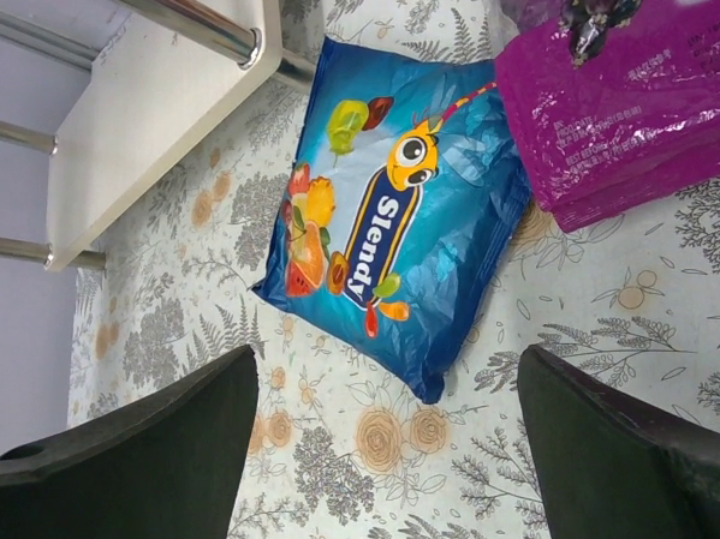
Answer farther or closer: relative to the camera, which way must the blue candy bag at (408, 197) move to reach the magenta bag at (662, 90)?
Closer.
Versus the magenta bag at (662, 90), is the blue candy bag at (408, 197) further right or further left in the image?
Left.
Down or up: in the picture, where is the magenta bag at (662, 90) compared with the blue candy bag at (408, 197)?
Up.
